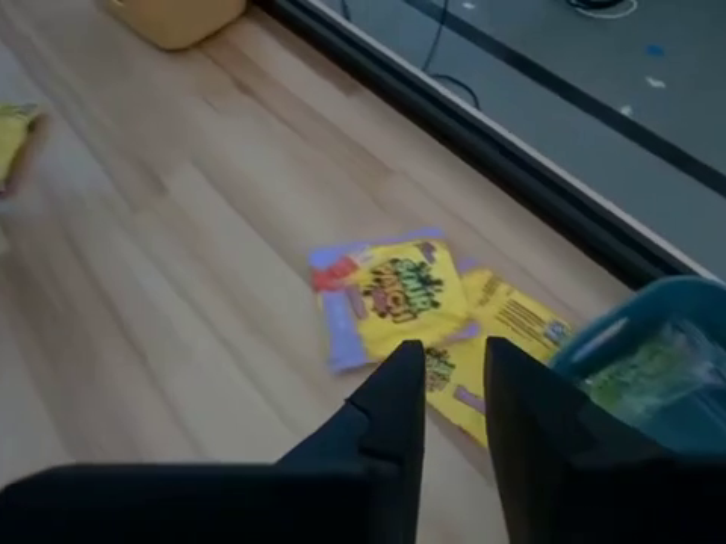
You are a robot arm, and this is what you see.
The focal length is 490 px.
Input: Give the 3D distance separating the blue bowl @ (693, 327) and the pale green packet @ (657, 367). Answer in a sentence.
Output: From the blue bowl @ (693, 327) to the pale green packet @ (657, 367) it is 0.026 meters.
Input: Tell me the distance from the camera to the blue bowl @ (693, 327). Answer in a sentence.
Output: The blue bowl @ (693, 327) sits 0.201 meters from the camera.
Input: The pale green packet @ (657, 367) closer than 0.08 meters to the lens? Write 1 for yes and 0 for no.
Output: 0
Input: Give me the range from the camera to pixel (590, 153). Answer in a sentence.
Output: The camera is separated from pixel (590, 153) by 1.373 meters.
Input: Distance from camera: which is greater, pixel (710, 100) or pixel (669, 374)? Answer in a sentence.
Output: Between pixel (710, 100) and pixel (669, 374), the greater distance from the camera belongs to pixel (710, 100).
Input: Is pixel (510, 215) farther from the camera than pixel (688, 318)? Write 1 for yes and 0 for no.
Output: 1
